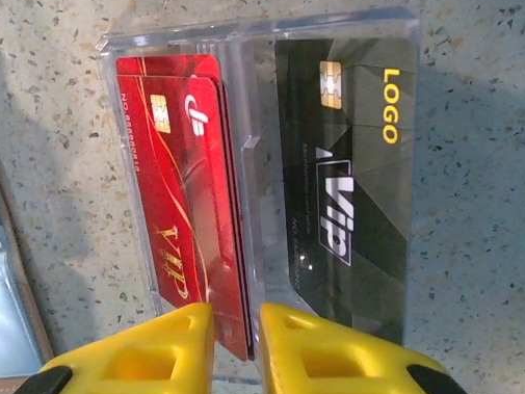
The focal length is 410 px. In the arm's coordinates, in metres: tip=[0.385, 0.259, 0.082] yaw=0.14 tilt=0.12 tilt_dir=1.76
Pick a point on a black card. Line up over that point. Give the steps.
Black card: pixel (343, 199)
Where the gripper would land: (236, 274)
Offset right in the picture ≈ 0.027 m
Offset up in the picture ≈ 0.022 m
Picture right, in the arm's axes = (cos(yaw), sin(yaw)) = (cos(0.14), sin(0.14)) = (0.990, 0.140)
Picture up, in the arm's axes = (-sin(yaw), cos(yaw)) = (-0.140, 0.990)
Move = offset right · picture right + offset up · picture up = 0.027 · (0.990, 0.140) + 0.022 · (-0.140, 0.990) = (0.024, 0.026) m
Target = tip + move = (0.385, 0.259) + (0.024, 0.026) = (0.409, 0.285) m
Length of the move = √(0.024² + 0.026²) = 0.035 m
Lined up before moving (within 0.02 m)? 0.035 ≥ 0.02, so no
